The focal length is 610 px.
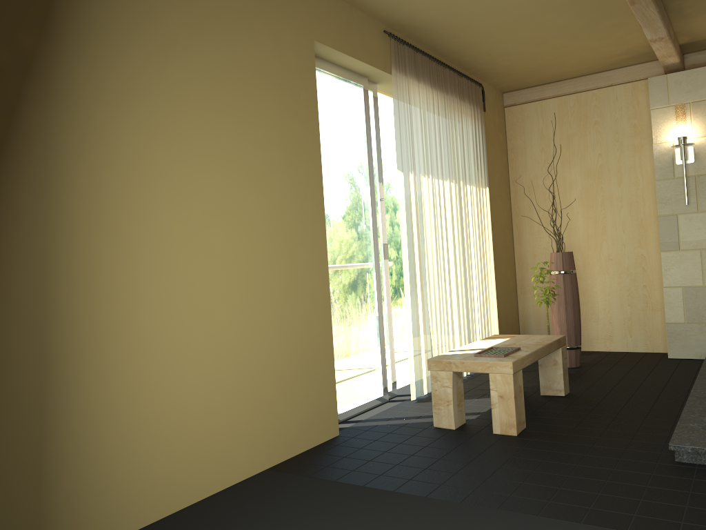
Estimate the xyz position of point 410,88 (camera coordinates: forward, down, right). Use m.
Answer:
(4.49, -1.23, 0.42)

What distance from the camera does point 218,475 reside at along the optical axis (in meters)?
2.77

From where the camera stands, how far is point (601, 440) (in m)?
3.14

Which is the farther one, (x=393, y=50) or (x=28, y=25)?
(x=393, y=50)

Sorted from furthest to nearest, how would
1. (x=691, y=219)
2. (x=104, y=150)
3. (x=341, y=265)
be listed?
(x=691, y=219), (x=341, y=265), (x=104, y=150)

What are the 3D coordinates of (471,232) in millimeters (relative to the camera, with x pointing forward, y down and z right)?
(5288, -203, 1029)

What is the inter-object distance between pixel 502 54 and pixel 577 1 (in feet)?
3.34

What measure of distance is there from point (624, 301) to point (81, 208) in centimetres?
501

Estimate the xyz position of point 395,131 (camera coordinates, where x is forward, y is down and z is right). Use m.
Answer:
(4.28, -0.87, 0.30)

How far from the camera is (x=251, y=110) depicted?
10.2ft

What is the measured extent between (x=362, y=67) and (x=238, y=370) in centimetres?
228

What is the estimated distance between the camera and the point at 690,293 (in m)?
5.15

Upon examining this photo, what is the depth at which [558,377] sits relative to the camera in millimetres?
4143

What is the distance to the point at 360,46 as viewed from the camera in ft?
13.2

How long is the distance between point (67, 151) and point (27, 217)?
0.29m

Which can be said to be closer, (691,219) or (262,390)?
(262,390)

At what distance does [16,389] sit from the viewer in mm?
2046

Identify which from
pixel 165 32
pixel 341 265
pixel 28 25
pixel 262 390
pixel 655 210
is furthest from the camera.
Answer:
pixel 655 210

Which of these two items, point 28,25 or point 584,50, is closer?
point 28,25

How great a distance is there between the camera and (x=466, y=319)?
5120 mm

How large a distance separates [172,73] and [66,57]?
50cm

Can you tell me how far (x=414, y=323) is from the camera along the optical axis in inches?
171

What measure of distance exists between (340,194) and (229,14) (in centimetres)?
139
